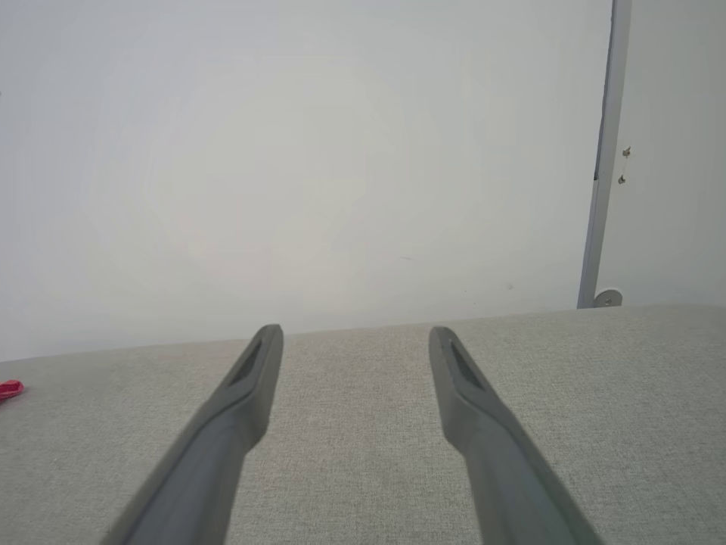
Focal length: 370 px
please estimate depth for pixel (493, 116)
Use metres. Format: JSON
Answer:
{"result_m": 0.46}
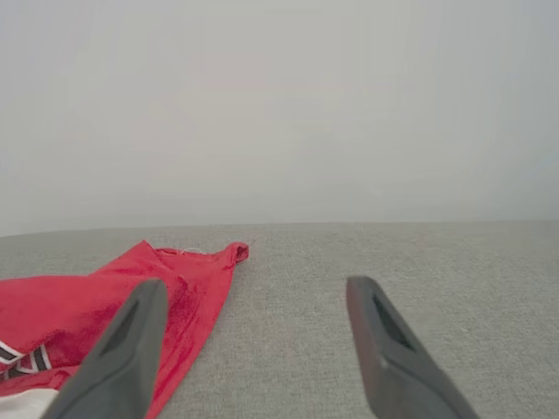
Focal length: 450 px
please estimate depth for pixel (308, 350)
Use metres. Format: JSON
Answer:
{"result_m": 0.28}
